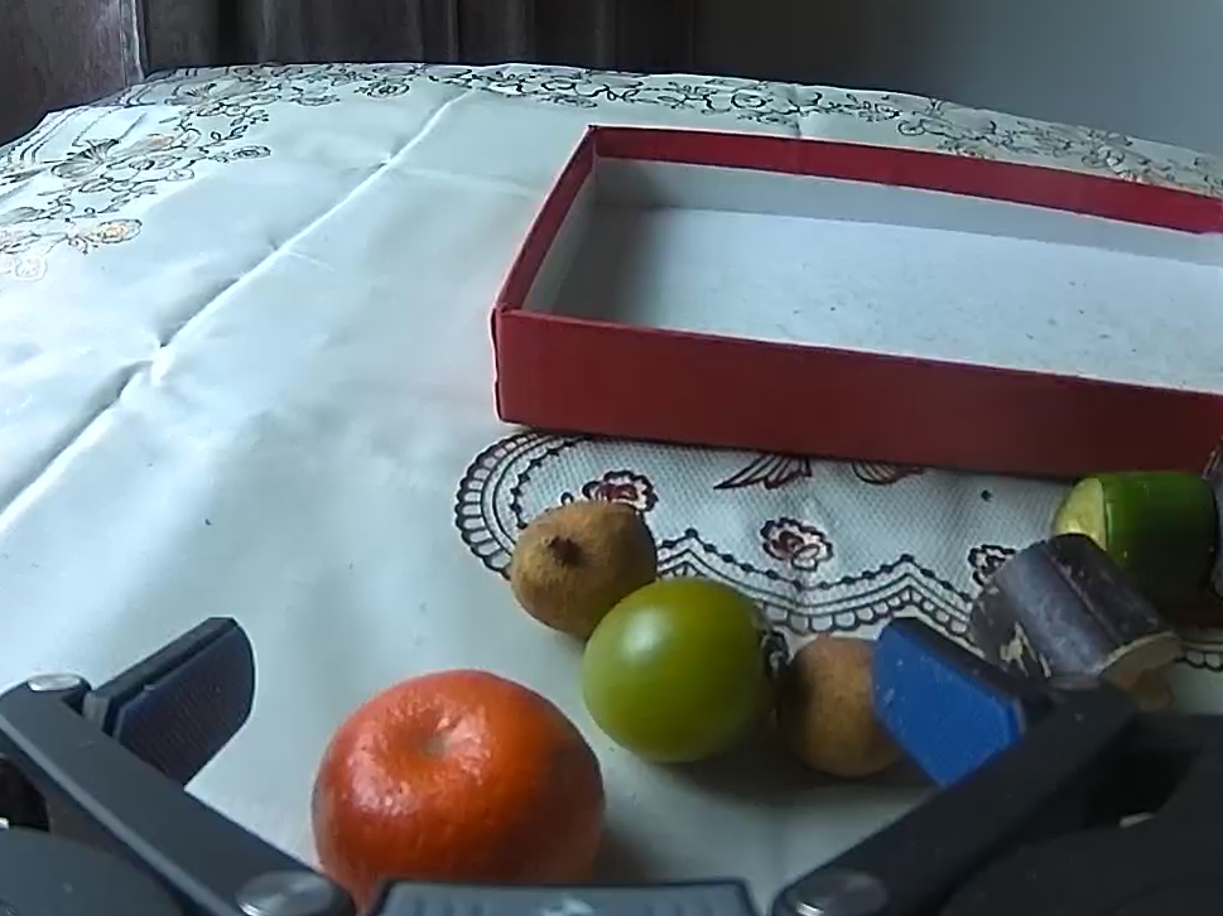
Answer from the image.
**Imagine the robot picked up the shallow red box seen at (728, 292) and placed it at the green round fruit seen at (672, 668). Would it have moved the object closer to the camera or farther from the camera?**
Closer.

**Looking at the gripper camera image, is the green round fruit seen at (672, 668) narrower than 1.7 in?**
Yes.

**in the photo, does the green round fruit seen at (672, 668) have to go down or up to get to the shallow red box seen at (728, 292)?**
Up.

